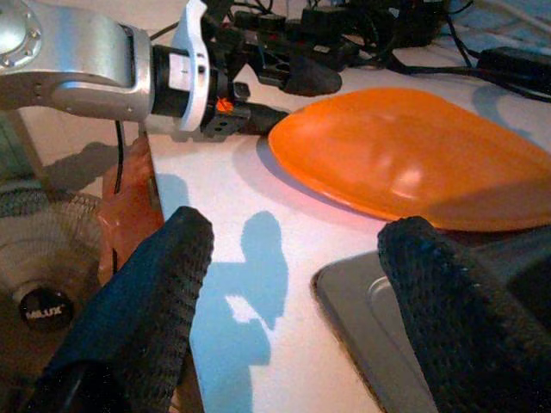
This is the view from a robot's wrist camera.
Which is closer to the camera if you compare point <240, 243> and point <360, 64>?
Point <240, 243>
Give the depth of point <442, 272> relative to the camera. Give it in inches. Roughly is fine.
3 inches
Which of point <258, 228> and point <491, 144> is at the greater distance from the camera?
Point <491, 144>
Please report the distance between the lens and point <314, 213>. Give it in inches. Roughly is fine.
9 inches
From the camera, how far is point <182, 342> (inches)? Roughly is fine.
3 inches
